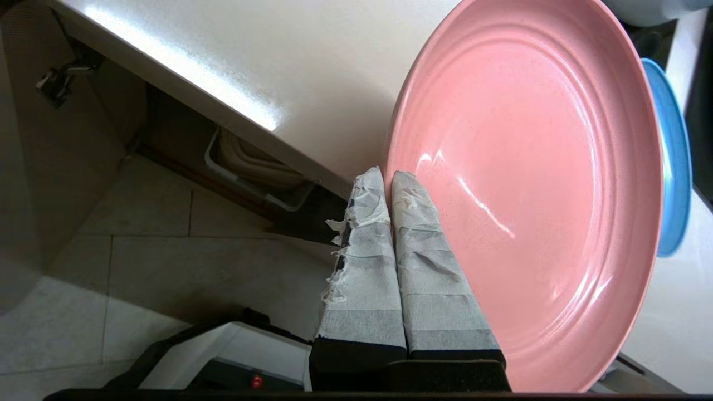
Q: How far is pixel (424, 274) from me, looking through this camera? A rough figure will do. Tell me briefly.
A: Close to 3 inches.
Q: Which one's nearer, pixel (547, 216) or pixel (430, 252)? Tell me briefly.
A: Closer: pixel (430, 252)
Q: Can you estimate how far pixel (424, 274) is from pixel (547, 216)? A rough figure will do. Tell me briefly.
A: roughly 5 inches
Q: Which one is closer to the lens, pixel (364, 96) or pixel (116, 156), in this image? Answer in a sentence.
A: The nearer one is pixel (364, 96).
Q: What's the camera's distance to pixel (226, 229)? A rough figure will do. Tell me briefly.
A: Somewhere near 41 inches.
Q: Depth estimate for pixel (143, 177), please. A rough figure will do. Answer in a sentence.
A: It's roughly 37 inches from the lens.
